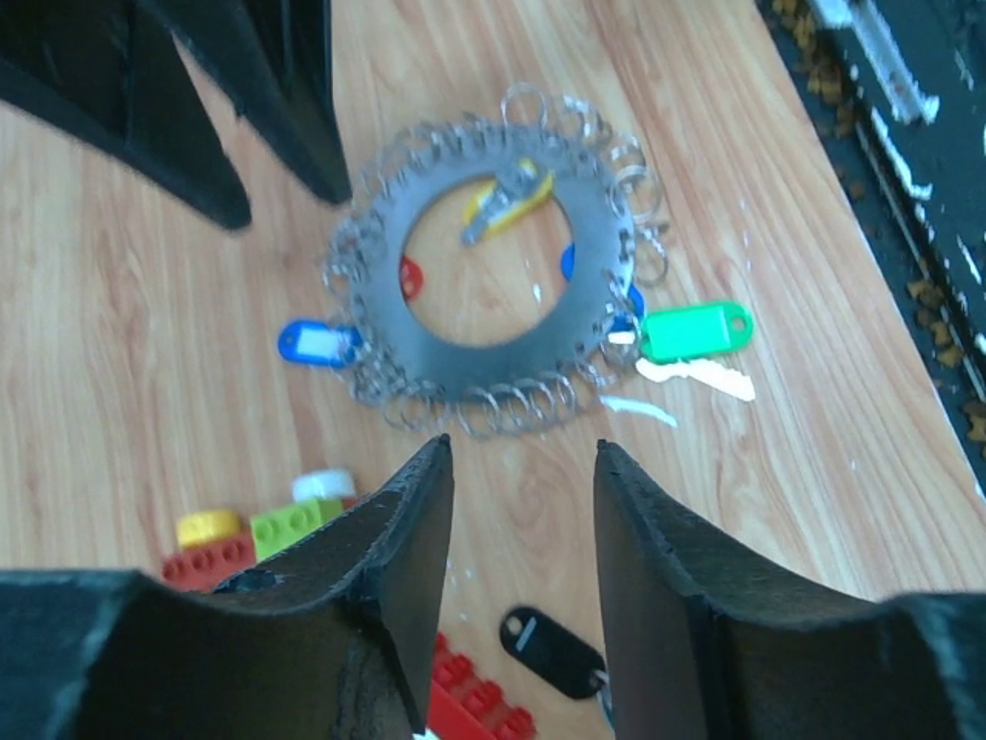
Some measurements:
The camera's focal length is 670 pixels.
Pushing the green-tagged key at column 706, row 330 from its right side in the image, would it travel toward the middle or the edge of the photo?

the middle

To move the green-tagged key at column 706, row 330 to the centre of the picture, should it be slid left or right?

left

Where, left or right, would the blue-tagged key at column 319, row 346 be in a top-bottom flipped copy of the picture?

left

